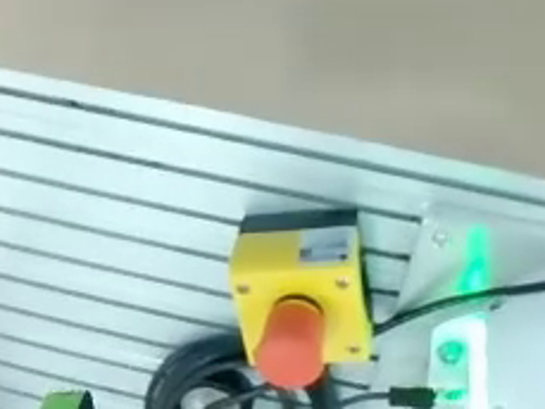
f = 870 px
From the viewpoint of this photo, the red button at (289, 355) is 45 cm away.
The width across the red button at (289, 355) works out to 3 cm.
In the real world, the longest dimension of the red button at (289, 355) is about 5 cm.
